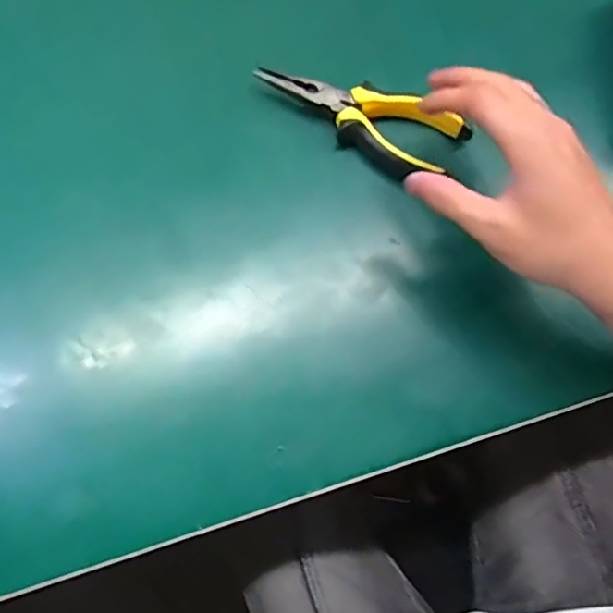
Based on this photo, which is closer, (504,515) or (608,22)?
(608,22)

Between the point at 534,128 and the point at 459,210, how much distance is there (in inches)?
2.22

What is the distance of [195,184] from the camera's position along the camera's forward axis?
0.40 metres

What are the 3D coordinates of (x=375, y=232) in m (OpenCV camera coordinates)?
(0.048, -0.051, 0.395)

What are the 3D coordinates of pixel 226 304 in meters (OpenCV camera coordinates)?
(-0.054, -0.001, 0.381)

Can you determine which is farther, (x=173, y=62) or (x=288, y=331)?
(x=173, y=62)

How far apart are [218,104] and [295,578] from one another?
37.1cm

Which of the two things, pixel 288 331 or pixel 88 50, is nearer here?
pixel 288 331

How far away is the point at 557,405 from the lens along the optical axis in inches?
14.19

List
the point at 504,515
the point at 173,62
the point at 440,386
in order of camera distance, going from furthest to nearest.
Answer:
the point at 504,515 > the point at 173,62 > the point at 440,386

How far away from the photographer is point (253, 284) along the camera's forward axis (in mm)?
384

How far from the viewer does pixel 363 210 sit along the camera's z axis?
400 mm

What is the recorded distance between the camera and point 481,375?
36.7 cm

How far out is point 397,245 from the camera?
0.39m

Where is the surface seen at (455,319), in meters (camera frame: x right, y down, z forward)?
(0.100, 0.009, 0.384)

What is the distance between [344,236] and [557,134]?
0.14m

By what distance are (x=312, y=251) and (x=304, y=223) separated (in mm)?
22

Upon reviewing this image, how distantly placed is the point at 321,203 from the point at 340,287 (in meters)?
0.06

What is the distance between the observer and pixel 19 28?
17.00 inches

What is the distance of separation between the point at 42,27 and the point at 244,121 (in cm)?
18.0

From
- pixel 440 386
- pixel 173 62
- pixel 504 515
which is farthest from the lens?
pixel 504 515

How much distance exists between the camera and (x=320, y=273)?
15.30 inches

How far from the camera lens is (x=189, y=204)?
40.1cm
